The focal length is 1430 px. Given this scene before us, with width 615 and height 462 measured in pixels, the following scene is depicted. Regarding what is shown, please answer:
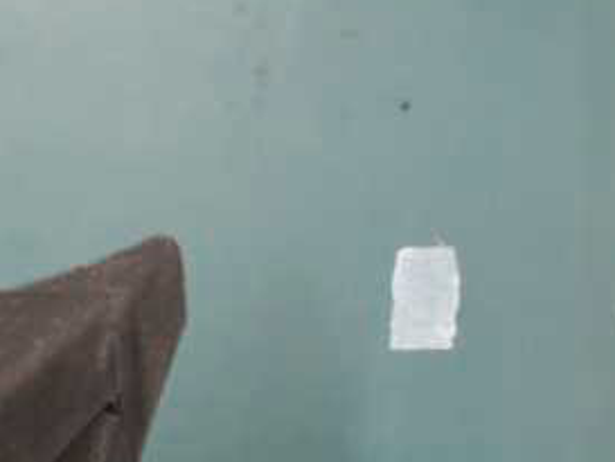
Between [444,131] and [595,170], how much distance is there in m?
0.025

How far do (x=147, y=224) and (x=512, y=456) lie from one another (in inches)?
2.58

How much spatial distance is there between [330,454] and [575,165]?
2.57 inches

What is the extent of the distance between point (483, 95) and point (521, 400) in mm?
56

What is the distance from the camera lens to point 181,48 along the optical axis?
0.241 meters

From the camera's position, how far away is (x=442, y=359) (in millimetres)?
212

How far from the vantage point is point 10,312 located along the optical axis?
0.460 ft

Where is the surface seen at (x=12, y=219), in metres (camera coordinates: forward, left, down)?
(0.221, 0.045, -0.002)

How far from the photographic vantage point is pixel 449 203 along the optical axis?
22.7 centimetres

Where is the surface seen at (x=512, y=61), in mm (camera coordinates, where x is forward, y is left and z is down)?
(243, -35, -29)

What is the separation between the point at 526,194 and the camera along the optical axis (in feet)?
0.749

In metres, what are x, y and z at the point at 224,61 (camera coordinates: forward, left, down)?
(0.239, 0.014, -0.028)

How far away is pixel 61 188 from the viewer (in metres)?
0.224

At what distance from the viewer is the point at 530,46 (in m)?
0.245

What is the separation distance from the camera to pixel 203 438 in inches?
7.99

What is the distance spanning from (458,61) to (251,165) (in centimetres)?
4.1

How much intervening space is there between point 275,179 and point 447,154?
0.028 m

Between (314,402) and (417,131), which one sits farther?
(417,131)

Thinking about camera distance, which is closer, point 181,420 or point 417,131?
point 181,420

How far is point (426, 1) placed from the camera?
0.819ft

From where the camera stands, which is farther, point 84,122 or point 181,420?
point 84,122
